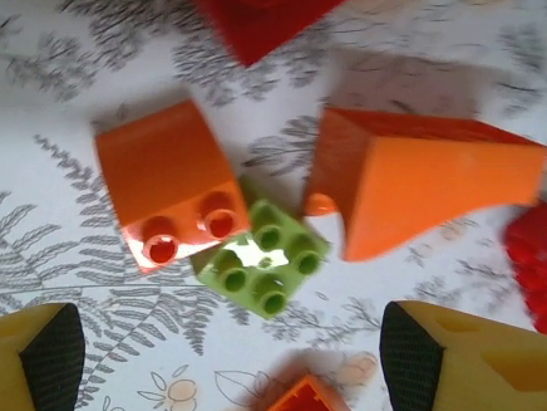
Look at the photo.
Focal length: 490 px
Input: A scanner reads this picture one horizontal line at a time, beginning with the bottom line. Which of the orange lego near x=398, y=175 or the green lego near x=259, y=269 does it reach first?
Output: the green lego
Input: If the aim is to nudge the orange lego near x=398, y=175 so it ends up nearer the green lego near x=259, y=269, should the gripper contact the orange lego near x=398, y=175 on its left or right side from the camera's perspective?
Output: right
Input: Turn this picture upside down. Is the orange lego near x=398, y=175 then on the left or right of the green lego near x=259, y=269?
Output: left
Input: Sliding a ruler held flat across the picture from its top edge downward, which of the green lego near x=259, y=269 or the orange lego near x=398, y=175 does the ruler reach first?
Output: the orange lego
